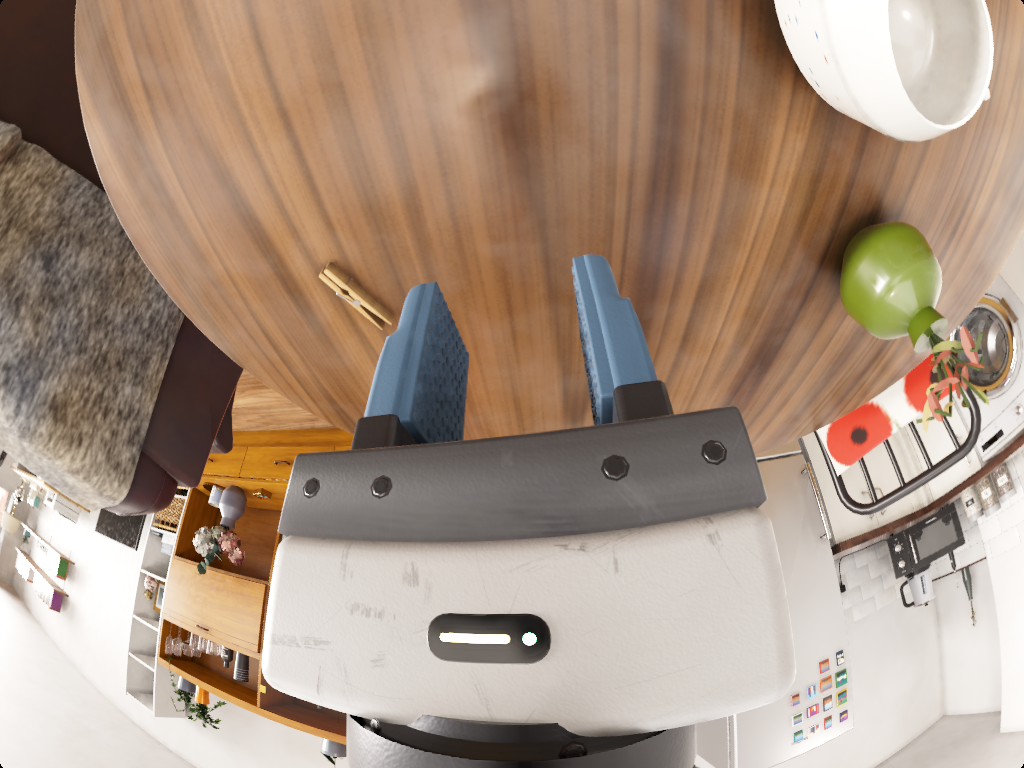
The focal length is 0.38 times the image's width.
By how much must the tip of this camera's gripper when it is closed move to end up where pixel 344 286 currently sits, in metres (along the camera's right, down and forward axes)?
(-0.128, -0.049, 0.137)

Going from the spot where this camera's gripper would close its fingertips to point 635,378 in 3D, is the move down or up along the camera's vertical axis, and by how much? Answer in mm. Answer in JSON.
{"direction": "down", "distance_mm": 24}

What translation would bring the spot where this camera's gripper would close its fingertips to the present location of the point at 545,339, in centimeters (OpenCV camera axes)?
(2.8, -1.4, 20.3)

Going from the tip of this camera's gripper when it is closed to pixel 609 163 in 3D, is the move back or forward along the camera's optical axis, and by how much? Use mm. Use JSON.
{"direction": "forward", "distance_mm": 76}

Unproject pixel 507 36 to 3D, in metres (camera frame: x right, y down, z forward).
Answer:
(-0.002, -0.181, 0.143)

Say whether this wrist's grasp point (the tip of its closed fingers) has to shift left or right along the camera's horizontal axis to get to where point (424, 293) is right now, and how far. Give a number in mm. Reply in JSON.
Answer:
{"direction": "left", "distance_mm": 28}

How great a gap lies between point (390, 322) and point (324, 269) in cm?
7.0

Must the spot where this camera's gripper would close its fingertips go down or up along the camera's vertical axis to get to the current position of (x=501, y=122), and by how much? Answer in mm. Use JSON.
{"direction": "up", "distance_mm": 125}

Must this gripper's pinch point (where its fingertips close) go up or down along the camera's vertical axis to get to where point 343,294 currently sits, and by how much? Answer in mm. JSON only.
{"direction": "up", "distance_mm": 44}

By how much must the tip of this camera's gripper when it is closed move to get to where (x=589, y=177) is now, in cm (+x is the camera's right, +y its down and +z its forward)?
(4.7, -10.4, 8.4)

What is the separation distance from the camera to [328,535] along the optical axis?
64 mm

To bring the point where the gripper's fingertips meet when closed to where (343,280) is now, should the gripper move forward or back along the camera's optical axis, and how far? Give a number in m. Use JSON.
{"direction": "forward", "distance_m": 0.135}

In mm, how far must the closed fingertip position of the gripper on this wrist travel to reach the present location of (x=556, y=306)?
180

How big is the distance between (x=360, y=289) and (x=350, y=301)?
1.2 cm

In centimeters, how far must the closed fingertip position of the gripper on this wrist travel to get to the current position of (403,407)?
5.7

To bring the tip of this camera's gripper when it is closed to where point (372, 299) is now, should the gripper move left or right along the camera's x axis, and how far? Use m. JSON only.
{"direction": "left", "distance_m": 0.112}

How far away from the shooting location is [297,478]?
7.4 centimetres

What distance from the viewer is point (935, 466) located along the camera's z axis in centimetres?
41.3

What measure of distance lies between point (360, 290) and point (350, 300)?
1.1 cm

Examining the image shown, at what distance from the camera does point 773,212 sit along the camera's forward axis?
21.9cm
